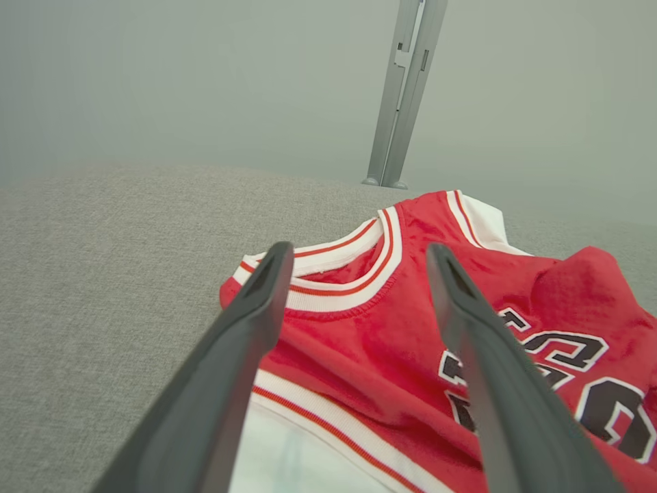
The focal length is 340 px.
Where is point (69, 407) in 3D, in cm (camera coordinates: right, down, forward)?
(-12.4, 7.7, 16.3)

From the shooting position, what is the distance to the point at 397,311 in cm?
20.4

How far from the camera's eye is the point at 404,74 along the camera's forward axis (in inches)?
23.19

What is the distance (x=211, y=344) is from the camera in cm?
7.2

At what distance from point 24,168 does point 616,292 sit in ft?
3.308

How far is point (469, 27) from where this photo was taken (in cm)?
54.0

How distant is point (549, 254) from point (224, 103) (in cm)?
59.4

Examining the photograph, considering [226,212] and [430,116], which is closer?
[226,212]

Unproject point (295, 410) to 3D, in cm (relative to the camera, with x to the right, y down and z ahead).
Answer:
(-1.5, 7.9, 16.3)

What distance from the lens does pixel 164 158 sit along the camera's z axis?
2.299 feet

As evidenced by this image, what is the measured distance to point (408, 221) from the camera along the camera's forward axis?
0.286 meters

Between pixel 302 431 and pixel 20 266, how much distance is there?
0.224m

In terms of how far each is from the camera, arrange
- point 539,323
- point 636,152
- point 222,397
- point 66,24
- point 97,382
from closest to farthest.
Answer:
1. point 222,397
2. point 97,382
3. point 539,323
4. point 66,24
5. point 636,152

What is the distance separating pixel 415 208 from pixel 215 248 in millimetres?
172

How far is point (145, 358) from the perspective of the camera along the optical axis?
186 millimetres

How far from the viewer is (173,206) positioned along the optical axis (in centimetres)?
30.7

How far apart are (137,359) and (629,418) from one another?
0.254m

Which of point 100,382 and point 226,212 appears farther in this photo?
point 226,212

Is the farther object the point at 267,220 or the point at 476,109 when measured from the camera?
the point at 476,109

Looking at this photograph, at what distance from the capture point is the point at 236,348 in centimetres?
7.3

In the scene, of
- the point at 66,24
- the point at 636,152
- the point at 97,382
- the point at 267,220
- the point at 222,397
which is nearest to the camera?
the point at 222,397

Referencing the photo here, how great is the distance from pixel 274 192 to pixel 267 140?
0.361 meters

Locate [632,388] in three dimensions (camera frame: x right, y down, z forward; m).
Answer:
(0.156, 0.073, 0.157)
